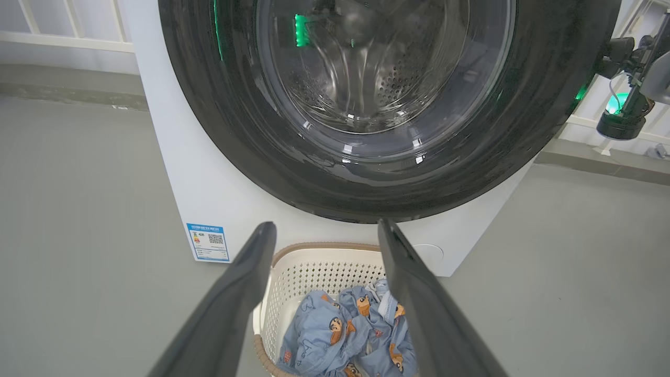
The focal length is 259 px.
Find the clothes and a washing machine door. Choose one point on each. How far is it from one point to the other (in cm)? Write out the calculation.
Clothes: pixel (345, 334), depth ≈ 41.4 cm
Washing machine door: pixel (261, 131), depth ≈ 33.4 cm
Gap across the image ≈ 33.0 cm
Depth gap = 41.4 − 33.4 = 8.0 cm
Total distance = √(gap across the image² + depth gap²) = √(33.0² + 8.0²) = 34.0 cm
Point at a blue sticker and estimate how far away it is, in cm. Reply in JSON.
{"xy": [208, 242], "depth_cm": 48.1}
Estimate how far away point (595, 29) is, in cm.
24.3
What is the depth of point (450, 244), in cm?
51.7
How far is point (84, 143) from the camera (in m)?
0.804
